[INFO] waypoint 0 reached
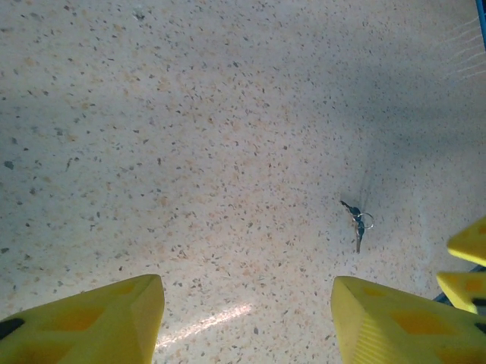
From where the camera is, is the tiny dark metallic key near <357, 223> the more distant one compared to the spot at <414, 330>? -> yes
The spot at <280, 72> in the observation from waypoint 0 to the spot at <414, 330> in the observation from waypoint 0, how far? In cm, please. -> 22 cm
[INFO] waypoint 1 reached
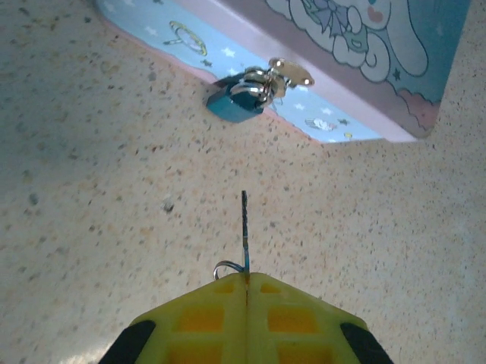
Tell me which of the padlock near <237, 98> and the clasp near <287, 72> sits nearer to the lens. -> the clasp
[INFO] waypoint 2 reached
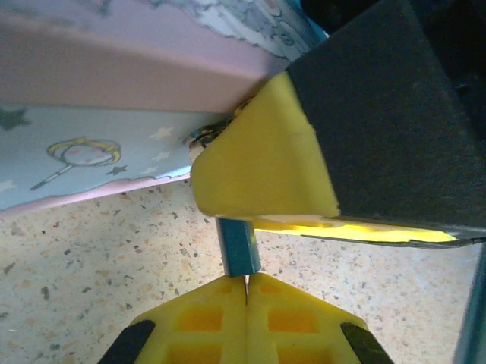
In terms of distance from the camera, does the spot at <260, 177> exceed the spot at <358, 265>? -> no
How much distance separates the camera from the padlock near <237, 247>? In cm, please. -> 9 cm
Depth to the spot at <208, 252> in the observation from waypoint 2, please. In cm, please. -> 15 cm
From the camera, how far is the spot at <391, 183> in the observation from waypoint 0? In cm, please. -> 32 cm
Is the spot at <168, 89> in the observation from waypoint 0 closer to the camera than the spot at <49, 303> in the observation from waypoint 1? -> no
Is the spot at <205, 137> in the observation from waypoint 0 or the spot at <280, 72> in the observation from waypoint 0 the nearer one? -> the spot at <205, 137> in the observation from waypoint 0
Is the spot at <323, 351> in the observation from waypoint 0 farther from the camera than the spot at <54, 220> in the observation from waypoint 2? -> yes
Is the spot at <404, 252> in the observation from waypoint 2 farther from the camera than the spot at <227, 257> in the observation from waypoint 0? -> yes
